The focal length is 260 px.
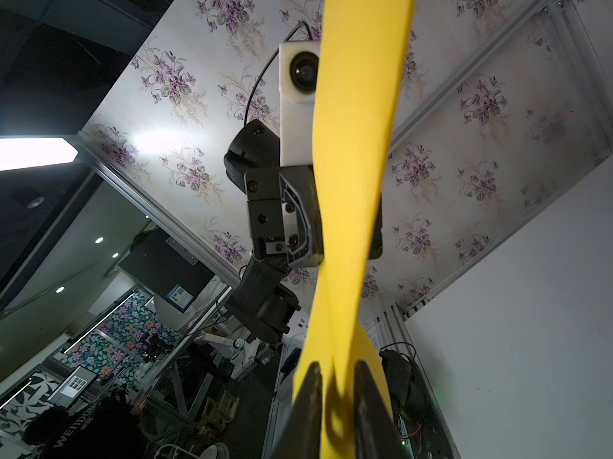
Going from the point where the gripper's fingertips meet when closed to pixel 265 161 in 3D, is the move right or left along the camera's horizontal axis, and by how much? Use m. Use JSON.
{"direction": "left", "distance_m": 0.049}

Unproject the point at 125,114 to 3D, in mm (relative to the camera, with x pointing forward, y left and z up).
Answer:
(684, 441, 266)

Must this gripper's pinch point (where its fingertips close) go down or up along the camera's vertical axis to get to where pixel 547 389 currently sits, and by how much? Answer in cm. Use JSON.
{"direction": "down", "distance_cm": 19.5}

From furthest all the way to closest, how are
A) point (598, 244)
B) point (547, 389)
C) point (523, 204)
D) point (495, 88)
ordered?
point (523, 204) > point (495, 88) > point (598, 244) > point (547, 389)

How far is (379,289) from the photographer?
2.670 feet

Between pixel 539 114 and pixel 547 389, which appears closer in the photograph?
pixel 547 389

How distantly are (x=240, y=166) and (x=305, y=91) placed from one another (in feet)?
0.365

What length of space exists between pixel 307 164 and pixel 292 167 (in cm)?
1.9

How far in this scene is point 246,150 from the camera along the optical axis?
0.255 metres

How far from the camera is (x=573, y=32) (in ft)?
1.744

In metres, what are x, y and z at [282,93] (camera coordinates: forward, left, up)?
(0.165, 0.014, 0.080)

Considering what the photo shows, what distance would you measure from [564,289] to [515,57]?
527 mm

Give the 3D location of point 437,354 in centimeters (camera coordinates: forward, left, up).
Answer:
(57.9, -31.0, -27.3)

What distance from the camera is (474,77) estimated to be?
609mm

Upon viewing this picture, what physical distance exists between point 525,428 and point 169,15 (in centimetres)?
101.4

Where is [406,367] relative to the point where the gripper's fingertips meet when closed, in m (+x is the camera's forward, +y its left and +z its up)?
(0.399, -0.190, -0.204)

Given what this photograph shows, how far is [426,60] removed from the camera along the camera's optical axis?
0.606 meters

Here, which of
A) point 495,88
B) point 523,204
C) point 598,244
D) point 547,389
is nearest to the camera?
point 547,389

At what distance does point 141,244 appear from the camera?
2.748ft

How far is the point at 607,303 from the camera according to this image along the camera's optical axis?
38.8 cm

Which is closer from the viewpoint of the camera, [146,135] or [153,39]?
[153,39]

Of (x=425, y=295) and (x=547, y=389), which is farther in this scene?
(x=425, y=295)

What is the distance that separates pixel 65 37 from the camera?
2.426 meters

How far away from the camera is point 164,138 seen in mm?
700

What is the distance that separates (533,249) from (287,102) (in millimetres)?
688

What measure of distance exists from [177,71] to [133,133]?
18.5 centimetres

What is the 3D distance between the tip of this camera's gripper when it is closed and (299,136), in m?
0.143
